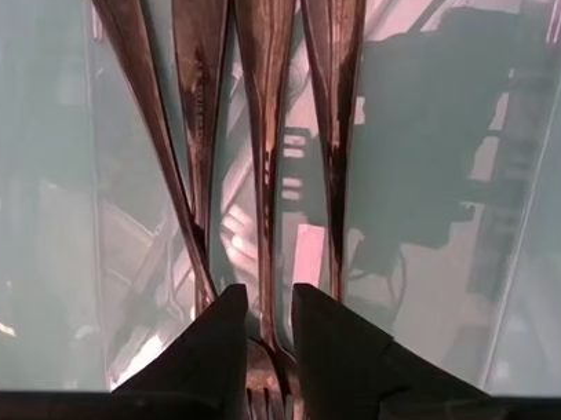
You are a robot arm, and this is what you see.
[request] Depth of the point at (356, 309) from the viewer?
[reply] 16.1 centimetres
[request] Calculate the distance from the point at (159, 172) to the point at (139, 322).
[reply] 6.7 centimetres
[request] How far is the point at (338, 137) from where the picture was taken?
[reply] 14.7 centimetres
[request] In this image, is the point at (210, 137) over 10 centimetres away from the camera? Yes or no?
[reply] yes
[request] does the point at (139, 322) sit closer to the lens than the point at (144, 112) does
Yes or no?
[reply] no
